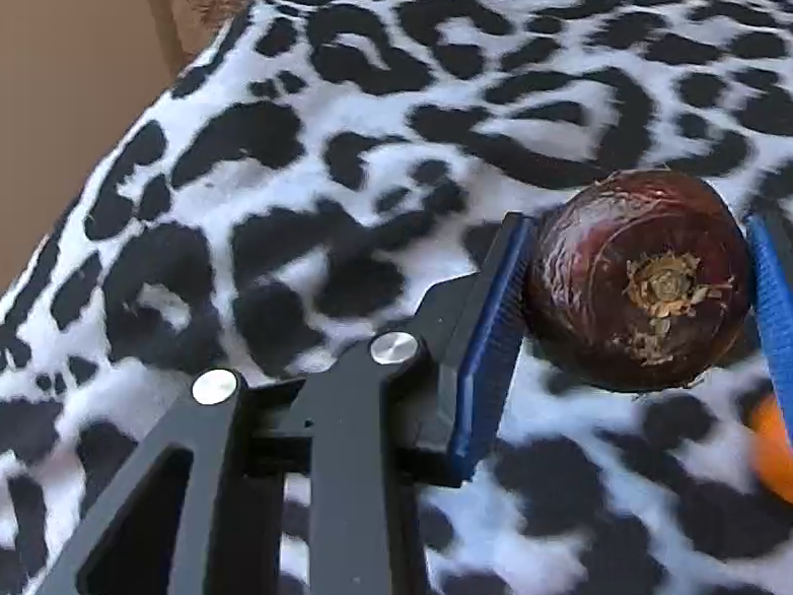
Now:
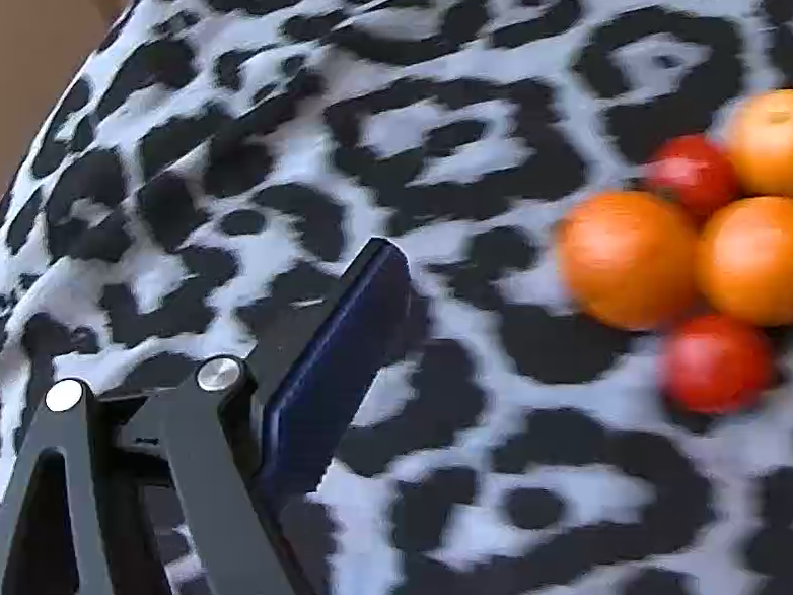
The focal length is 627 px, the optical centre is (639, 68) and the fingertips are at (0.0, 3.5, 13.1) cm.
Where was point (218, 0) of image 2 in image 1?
[329, 65]
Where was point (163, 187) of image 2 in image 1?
[266, 299]
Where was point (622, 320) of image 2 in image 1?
out of view
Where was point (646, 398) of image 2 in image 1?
out of view
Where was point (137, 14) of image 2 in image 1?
[229, 62]
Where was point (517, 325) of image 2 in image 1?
[695, 504]
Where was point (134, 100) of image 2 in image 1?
[223, 171]
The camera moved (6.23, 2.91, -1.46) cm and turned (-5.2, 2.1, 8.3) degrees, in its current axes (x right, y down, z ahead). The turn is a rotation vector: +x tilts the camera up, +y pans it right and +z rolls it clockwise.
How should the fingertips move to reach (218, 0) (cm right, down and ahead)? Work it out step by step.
In image 1: (329, 65)
Lens distortion: too large to triangulate
Depth ~ 24.7 cm
Right of the camera ~ -20.0 cm
Down from the camera ~ -3.2 cm
From the fingertips = (right, down, depth) - fingertips = (-20.0, -3.2, 24.7) - (0.0, 3.5, 13.1) = (-20.0, -6.7, 11.6) cm
Between the fingers? no
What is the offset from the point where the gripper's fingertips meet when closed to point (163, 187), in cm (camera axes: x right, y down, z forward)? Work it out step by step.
In image 1: (266, 299)
Lens distortion: too large to triangulate
Depth ~ 17.2 cm
Right of the camera ~ -16.9 cm
Down from the camera ~ 4.2 cm
From the fingertips = (right, down, depth) - fingertips = (-16.9, 4.2, 17.2) - (0.0, 3.5, 13.1) = (-16.9, 0.7, 4.1) cm
Between the fingers? no
